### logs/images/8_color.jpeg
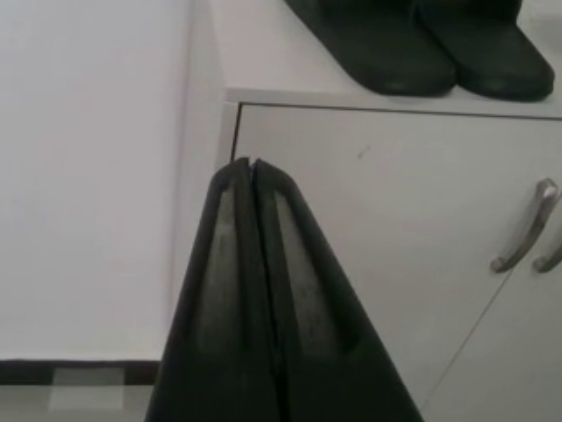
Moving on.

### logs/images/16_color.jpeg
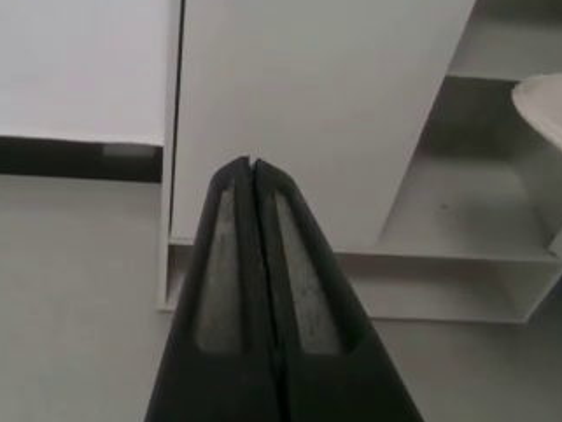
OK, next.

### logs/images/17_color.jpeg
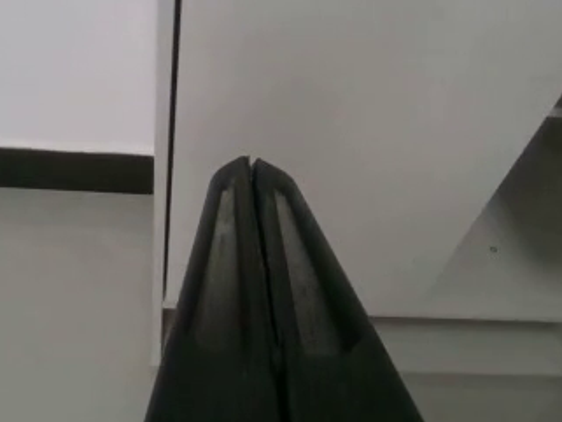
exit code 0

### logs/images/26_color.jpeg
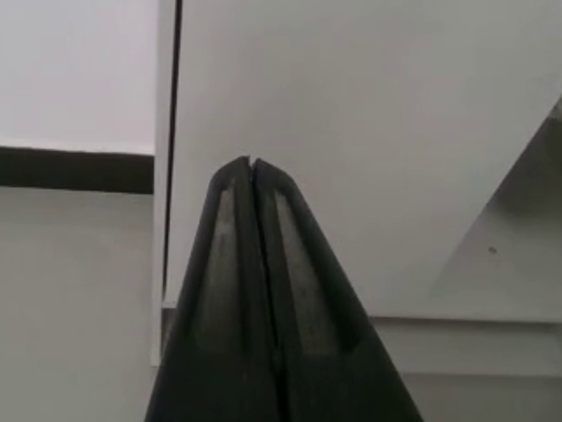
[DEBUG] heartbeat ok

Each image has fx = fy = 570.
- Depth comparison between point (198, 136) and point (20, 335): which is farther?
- point (20, 335)
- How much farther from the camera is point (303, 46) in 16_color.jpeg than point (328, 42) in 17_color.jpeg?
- 6.5 in
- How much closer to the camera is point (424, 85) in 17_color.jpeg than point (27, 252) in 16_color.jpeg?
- 14.6 in
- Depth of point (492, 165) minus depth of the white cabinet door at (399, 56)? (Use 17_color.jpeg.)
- 2.9 in
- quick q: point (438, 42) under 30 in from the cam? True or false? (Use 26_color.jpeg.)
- true
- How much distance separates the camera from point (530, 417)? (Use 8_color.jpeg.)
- 25.1 in
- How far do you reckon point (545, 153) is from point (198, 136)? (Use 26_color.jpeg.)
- 19.2 in
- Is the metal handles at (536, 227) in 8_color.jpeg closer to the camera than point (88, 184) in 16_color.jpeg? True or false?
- true
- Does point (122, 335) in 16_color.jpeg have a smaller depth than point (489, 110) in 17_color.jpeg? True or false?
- false
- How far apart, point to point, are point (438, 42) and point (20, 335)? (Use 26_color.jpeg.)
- 19.2 in
